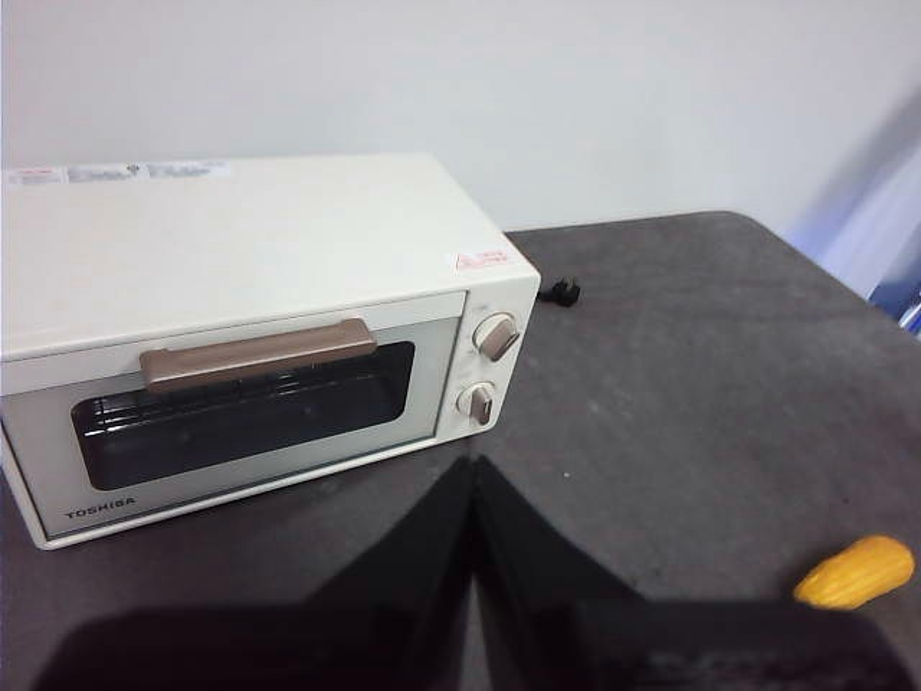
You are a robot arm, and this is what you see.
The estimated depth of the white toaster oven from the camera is 38.0cm.
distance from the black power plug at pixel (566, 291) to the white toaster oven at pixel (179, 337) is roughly 53.2cm
